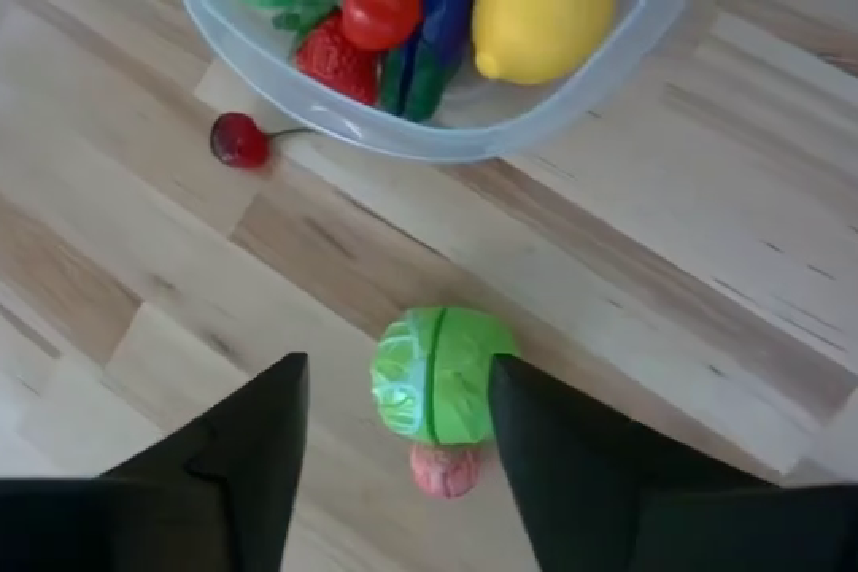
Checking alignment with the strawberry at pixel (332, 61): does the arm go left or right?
Left
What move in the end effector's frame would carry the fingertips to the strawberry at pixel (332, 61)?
Left 0.8 inches / up 2.7 inches / forward 3.7 inches
